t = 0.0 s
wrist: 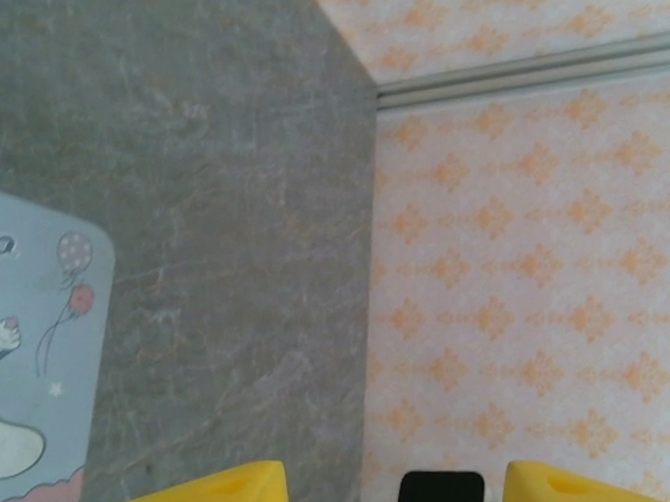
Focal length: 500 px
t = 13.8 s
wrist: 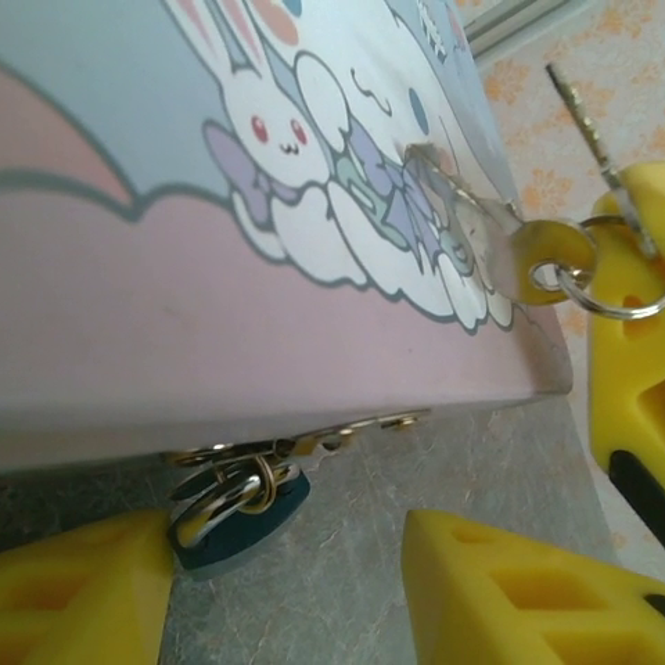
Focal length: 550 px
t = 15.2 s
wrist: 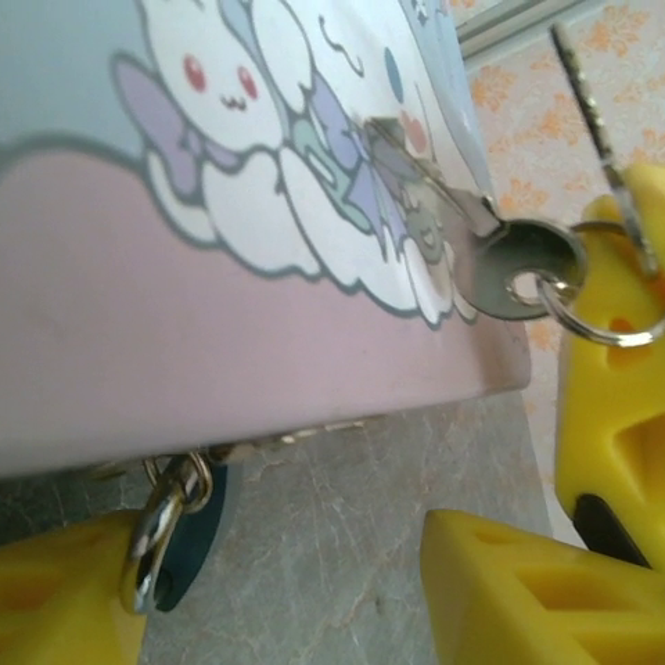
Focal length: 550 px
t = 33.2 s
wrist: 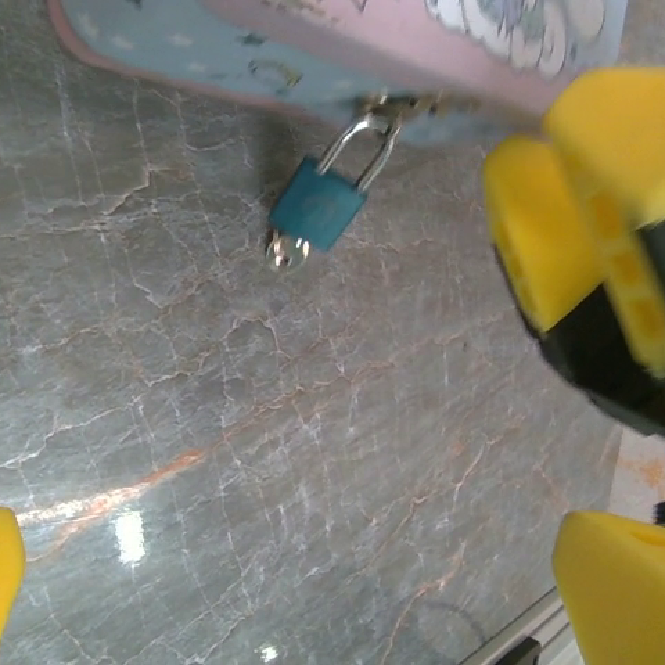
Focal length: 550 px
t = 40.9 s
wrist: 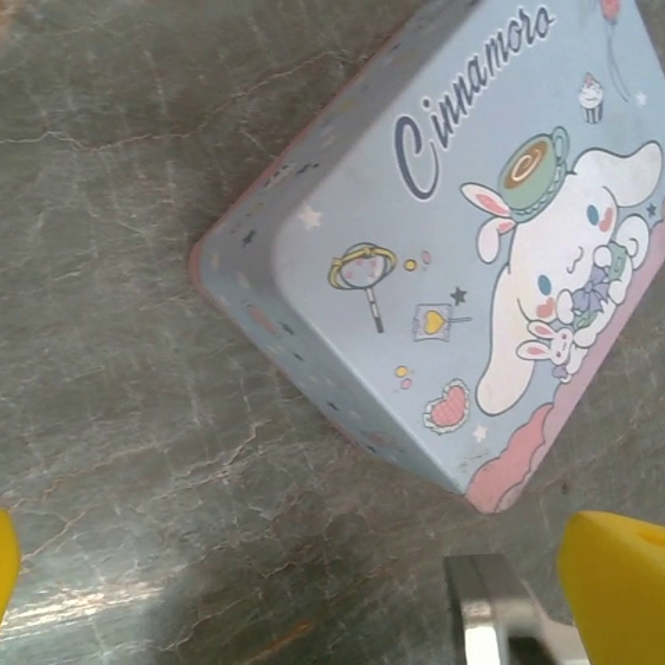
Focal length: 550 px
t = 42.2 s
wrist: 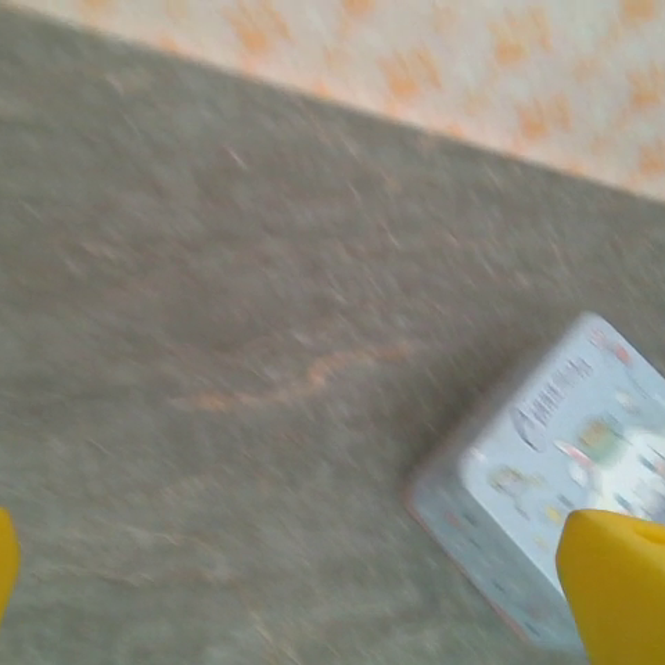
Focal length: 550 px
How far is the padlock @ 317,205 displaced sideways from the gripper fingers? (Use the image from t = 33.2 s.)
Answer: Right by 0.9 cm
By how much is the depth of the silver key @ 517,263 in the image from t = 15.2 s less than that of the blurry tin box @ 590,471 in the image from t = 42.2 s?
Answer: 24.2 cm
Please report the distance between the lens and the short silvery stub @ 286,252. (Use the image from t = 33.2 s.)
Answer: Approx. 19.2 cm
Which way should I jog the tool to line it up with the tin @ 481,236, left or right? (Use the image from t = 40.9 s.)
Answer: Right
